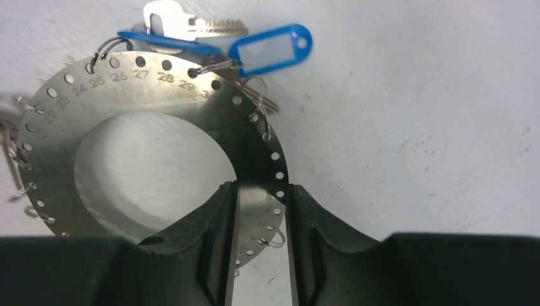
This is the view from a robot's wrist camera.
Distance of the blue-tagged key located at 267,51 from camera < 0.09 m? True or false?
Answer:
false
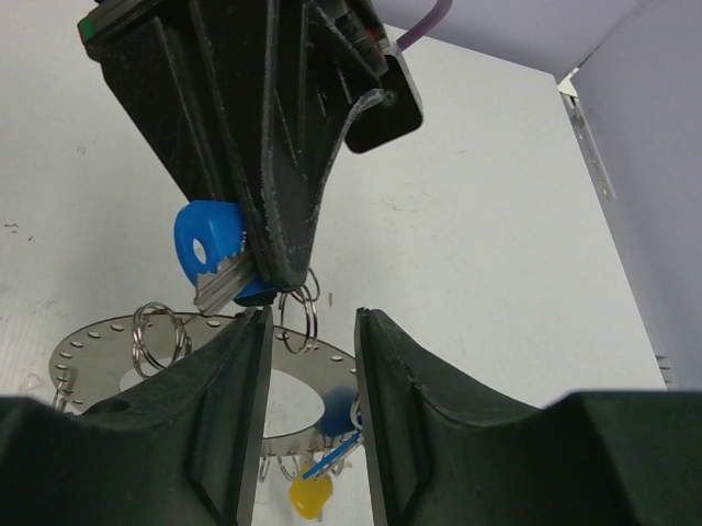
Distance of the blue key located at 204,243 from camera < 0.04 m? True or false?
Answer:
false
